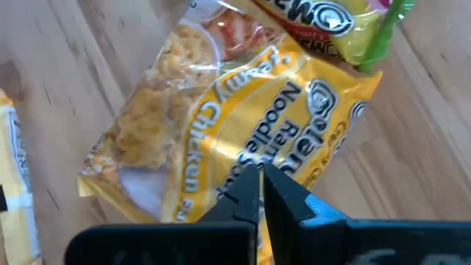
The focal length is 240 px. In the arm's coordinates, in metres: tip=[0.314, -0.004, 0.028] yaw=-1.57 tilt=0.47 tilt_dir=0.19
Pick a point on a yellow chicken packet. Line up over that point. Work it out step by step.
Yellow chicken packet: at (221, 132)
Going straight down, the gripper lands at: (263, 168)
Offset right in the picture ≈ -0.019 m
Offset up in the picture ≈ 0.019 m
Picture right, in the arm's axes = (cos(yaw), sin(yaw)) = (cos(-1.57), sin(-1.57)) = (0.001, -1.000)
Picture up, in the arm's axes = (-sin(yaw), cos(yaw)) = (1.000, 0.001)
Move = offset right * picture right + offset up * picture up = -0.019 * (0.001, -1.000) + 0.019 * (1.000, 0.001) = (0.019, 0.019) m
New position = tip + move = (0.314, -0.004) + (0.019, 0.019) = (0.333, 0.015) m
Length of the move = sqrt(0.019^2 + 0.019^2) = 0.027 m
Lined up to begin with (within 0.02 m)? 0.027 >= 0.02, so no
